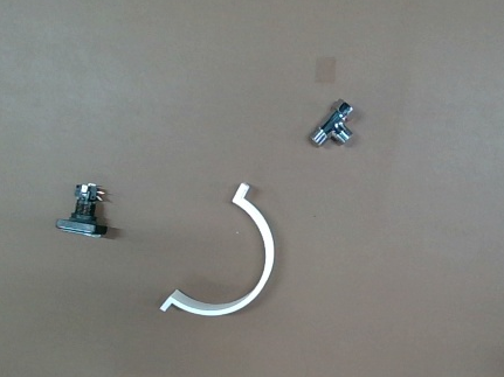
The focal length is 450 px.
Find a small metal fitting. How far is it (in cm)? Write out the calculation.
Position in the image: (332, 130)
Edge pixels: (326, 120), (349, 138)
Apparent size = √((349 − 326)² + (138 − 120)²) = 29 px
True size ≈ 3.5 cm
Depth = focal length × true size / apparent size = 450 × 3.5 / 29 = 54.3 cm
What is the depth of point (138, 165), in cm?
57.0
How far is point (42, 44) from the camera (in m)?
0.55
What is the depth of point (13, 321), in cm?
61.7
